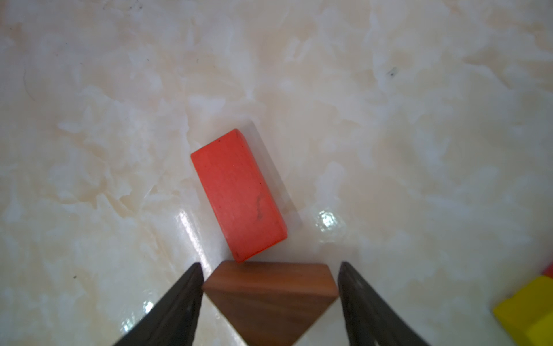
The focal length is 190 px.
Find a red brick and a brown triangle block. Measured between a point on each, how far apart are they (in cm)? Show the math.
Red brick: pixel (239, 195), depth ≈ 10.0 cm
Brown triangle block: pixel (270, 296), depth ≈ 7.8 cm
Difference across the image ≈ 3.8 cm
Depth difference = 10.0 − 7.8 = 2.2 cm
Total distance = √(difference across the image² + depth difference²) = √(3.8² + 2.2²) = 4.4 cm
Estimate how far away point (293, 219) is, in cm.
11.0
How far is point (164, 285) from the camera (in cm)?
11.4
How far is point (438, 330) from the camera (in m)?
0.099
